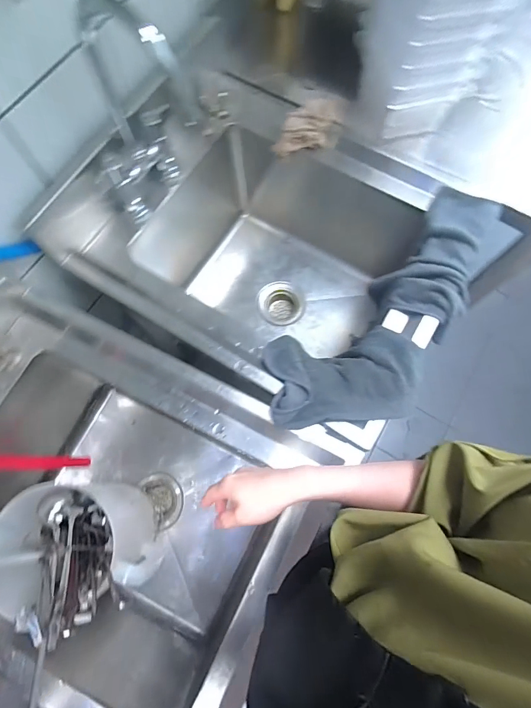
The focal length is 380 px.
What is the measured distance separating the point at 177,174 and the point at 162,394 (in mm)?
422

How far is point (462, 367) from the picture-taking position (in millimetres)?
1385

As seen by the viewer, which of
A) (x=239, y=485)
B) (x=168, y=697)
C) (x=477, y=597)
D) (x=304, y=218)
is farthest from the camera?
(x=304, y=218)

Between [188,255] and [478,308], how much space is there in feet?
3.410

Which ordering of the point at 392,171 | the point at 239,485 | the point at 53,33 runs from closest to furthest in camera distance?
the point at 239,485 < the point at 53,33 < the point at 392,171

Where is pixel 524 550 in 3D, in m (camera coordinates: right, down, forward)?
(0.147, 0.112, 0.213)

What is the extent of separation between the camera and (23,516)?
57.1 cm

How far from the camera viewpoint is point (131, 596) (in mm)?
705

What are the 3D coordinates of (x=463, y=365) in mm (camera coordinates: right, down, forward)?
(727, 42, 1383)

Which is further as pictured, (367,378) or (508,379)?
(508,379)

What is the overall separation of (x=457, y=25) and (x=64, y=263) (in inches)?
27.46

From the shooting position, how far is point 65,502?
59.3 centimetres

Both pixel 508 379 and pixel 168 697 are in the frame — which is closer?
pixel 168 697

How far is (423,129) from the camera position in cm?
70.1

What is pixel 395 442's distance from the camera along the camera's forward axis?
1337 millimetres

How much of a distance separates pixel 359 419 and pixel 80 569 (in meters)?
0.456

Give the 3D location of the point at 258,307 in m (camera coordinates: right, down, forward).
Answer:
(-0.017, -0.115, 0.929)

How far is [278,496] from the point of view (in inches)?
15.27

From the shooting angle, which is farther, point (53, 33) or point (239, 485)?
point (53, 33)

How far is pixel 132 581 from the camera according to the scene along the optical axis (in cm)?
54.4

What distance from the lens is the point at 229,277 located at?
0.973 meters

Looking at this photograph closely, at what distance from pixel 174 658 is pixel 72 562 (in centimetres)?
26.4

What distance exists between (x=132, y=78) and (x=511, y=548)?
2.227 ft
